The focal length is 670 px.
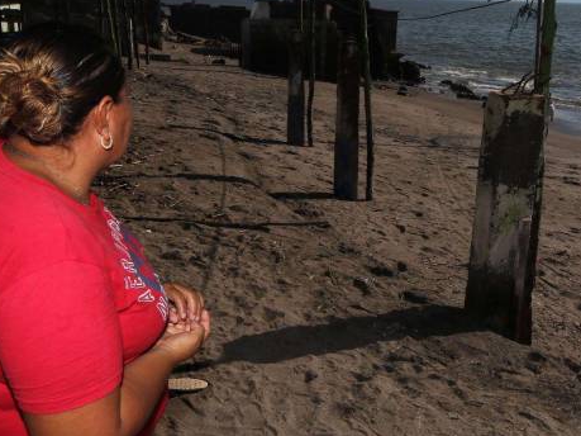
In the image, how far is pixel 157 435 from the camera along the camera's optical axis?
3.69 m

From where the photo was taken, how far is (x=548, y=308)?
5864mm

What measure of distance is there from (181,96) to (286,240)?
8439 millimetres

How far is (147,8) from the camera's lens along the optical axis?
3020cm

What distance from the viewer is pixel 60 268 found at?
1.13 m

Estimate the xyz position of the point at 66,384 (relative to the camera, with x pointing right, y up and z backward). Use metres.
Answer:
(-0.38, -0.28, -1.13)

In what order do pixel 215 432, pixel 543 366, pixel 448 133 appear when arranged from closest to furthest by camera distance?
pixel 215 432 → pixel 543 366 → pixel 448 133

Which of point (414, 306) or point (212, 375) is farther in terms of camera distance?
point (414, 306)

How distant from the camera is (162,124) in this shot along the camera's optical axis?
36.1ft

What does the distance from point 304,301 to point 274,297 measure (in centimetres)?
25

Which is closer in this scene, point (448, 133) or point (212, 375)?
point (212, 375)

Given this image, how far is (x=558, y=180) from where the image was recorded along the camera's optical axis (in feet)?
37.4

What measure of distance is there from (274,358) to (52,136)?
3496 mm

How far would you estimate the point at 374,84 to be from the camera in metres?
26.0

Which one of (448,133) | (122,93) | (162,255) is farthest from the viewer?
(448,133)

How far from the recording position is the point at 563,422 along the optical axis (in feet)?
13.5

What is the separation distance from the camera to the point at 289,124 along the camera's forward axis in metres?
10.9

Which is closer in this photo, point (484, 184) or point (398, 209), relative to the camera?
point (484, 184)

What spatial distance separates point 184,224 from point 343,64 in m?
2.77

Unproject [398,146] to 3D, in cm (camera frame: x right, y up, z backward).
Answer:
(199, 132, -1256)

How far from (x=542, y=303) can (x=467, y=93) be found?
2377 centimetres

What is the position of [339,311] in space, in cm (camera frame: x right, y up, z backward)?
(39, -74, -534)

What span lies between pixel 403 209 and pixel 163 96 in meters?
7.43
